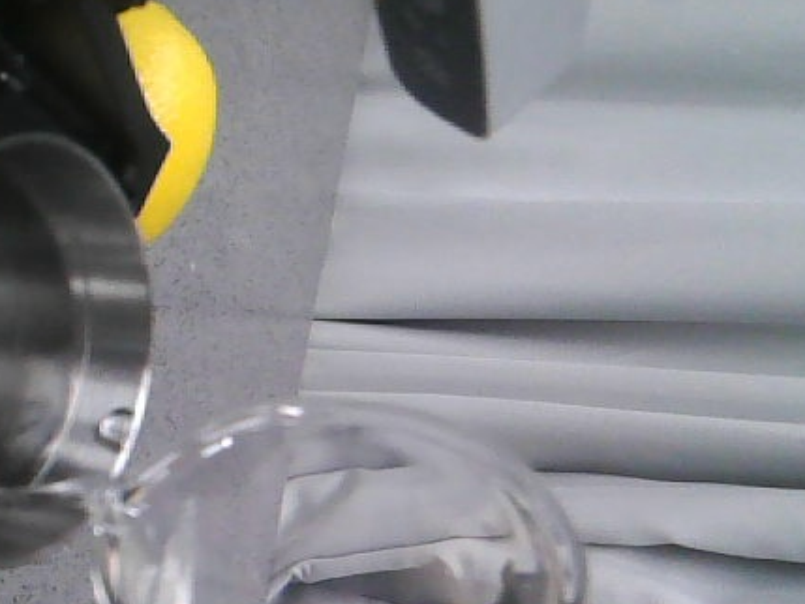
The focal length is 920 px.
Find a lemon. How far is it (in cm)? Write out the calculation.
Position in the image: (173, 68)
Edges: (163, 6), (182, 206)
Apparent span = sqrt((182 - 163)**2 + (206 - 6)**2) = 201 px
Physical span ~ 5.9 cm
Depth = focal length * physical span / apparent span = 920 * 5.9 / 201 = 27.0 cm
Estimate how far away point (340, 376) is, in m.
0.65
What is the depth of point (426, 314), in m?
0.66
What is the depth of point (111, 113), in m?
0.16
